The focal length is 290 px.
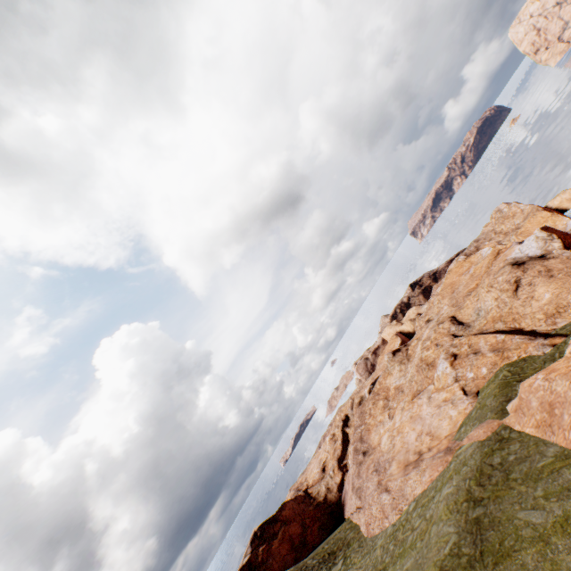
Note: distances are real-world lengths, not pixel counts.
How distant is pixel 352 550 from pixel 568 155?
84739 millimetres

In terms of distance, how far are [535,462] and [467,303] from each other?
2363 centimetres

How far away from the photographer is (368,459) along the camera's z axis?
1350 inches

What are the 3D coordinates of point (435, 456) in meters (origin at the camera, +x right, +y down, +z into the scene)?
(11.06, 12.57, 21.00)

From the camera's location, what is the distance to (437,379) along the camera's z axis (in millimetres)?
29234

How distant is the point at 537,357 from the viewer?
2025 cm

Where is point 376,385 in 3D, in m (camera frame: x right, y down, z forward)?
(16.84, 18.48, 52.56)

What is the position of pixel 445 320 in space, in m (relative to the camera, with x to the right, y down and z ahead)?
(19.90, 4.38, 35.47)

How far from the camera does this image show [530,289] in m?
25.4

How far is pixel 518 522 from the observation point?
35.6 feet

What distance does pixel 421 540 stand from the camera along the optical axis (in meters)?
15.2

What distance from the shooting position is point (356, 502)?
30141 millimetres

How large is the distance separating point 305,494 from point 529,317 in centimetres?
4847

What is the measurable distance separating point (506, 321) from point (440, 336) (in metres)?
7.80

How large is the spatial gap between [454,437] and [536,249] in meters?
19.2

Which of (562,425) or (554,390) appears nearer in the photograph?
(562,425)

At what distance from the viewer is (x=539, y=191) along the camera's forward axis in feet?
217

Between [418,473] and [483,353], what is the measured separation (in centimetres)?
1179

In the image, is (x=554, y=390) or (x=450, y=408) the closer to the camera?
(x=554, y=390)

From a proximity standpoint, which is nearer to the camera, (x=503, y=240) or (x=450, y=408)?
(x=450, y=408)

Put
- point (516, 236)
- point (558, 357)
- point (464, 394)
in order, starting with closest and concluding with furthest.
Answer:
point (558, 357)
point (464, 394)
point (516, 236)

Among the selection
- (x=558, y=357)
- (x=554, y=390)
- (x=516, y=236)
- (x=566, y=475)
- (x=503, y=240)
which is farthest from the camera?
(x=503, y=240)

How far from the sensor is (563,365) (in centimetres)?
1357
